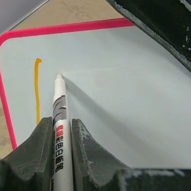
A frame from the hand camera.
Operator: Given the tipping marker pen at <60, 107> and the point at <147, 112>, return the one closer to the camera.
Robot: The tipping marker pen at <60, 107>.
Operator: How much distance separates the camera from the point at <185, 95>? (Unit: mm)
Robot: 161 millimeters.
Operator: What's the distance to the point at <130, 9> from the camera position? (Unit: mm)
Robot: 134 millimeters.
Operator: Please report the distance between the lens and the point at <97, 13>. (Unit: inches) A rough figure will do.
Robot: 20 inches.
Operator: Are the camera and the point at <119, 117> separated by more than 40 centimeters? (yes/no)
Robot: No.
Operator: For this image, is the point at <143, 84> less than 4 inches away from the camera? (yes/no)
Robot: No.
